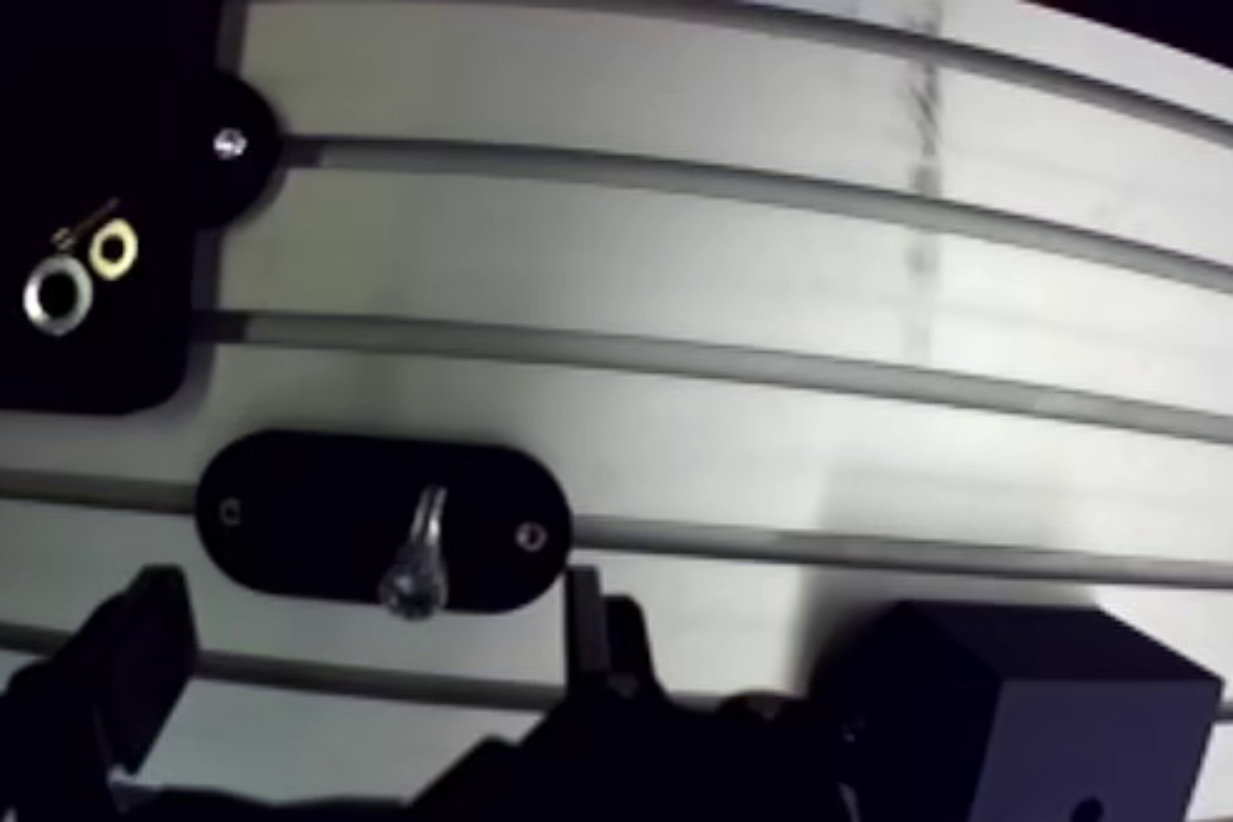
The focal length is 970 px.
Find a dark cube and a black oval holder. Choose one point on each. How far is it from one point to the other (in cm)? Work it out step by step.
Dark cube: pixel (1018, 715), depth ≈ 20.3 cm
Black oval holder: pixel (304, 492), depth ≈ 25.2 cm
Difference across the image ≈ 18.4 cm
Depth difference = 25.2 − 20.3 = 4.9 cm
Straight-line distance = √(difference across the image² + depth difference²) = √(18.4² + 4.9²) = 19.0 cm
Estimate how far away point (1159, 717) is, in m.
0.20
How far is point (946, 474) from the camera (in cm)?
26.6
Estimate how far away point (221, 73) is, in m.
0.24
